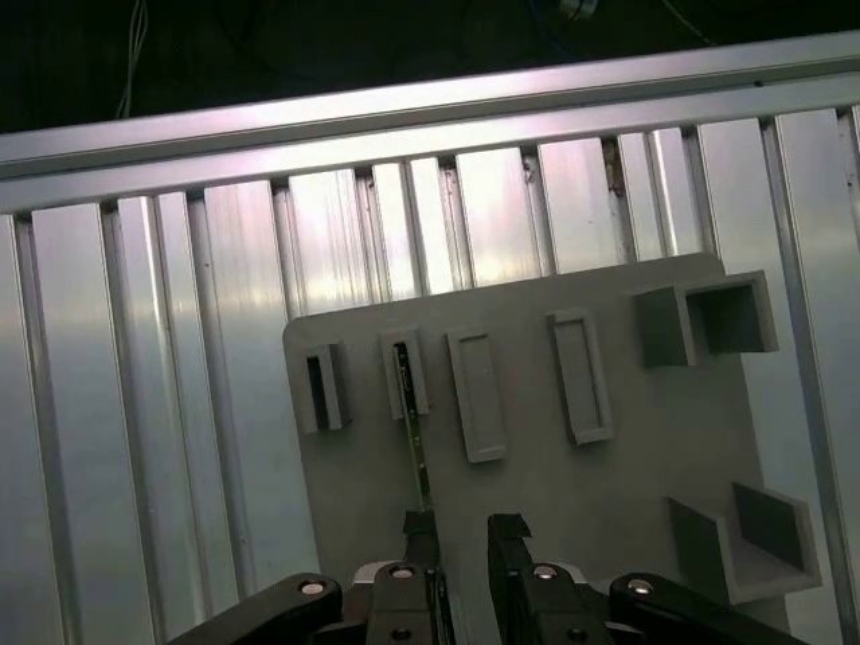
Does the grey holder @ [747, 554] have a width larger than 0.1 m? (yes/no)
no

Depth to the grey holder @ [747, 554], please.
0.227 m

